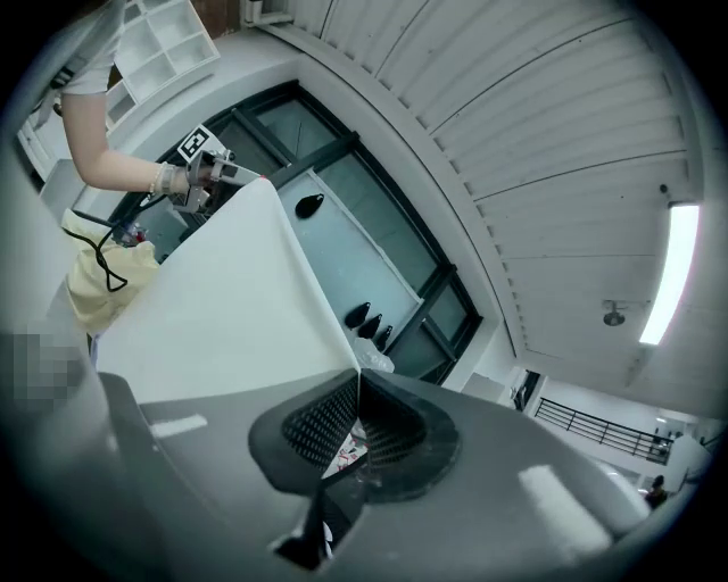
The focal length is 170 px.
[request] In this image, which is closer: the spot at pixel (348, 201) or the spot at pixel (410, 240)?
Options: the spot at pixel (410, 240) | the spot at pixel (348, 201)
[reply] the spot at pixel (348, 201)
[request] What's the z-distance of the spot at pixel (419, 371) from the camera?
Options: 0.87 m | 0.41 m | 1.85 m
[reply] 1.85 m
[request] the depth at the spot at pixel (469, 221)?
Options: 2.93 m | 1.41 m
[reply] 1.41 m
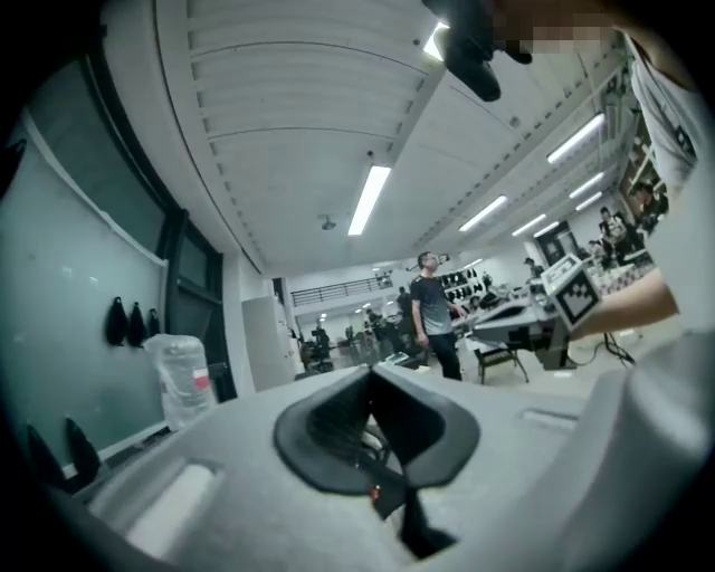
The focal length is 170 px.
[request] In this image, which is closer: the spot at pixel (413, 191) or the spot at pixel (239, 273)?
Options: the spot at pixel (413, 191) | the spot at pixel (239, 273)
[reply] the spot at pixel (239, 273)
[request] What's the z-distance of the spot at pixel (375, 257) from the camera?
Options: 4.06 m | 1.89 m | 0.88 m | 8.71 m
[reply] 4.06 m
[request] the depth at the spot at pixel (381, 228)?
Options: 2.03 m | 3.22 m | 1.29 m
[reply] 3.22 m
